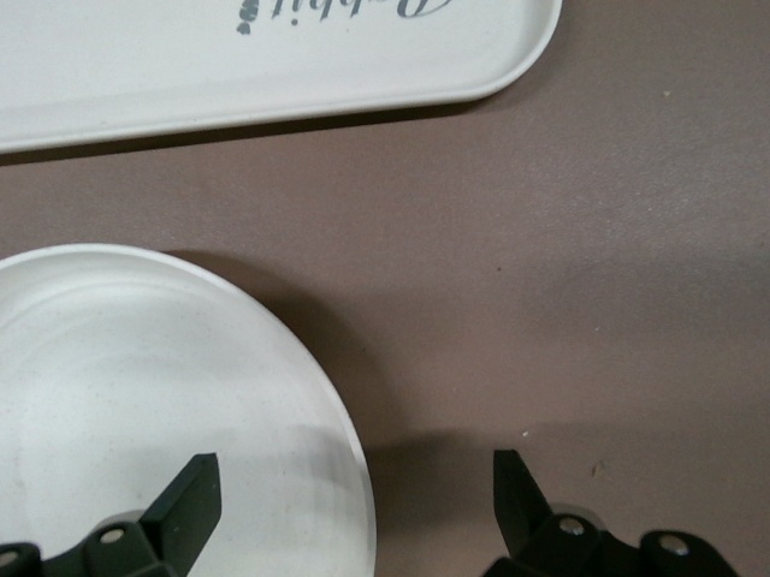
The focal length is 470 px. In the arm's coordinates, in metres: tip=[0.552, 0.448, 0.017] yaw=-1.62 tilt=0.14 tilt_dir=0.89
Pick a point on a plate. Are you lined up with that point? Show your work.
Plate: pixel (140, 363)
Going straight down, the gripper lands at: (357, 459)
Offset right in the picture ≈ -0.089 m
Offset up in the picture ≈ 0.031 m
Picture right, in the arm's axes = (cos(yaw), sin(yaw)) = (cos(-1.62), sin(-1.62)) = (-0.049, -0.999)
Picture up, in the arm's axes = (-sin(yaw), cos(yaw)) = (0.999, -0.049)
Move = offset right * picture right + offset up * picture up = -0.089 * (-0.049, -0.999) + 0.031 * (0.999, -0.049) = (0.035, 0.087) m
Target = tip + move = (0.552, 0.448) + (0.035, 0.087) = (0.587, 0.535) m
Length of the move = sqrt(0.035^2 + 0.087^2) = 0.094 m
Lined up (within 0.02 m)? 0.094 >= 0.02, so no
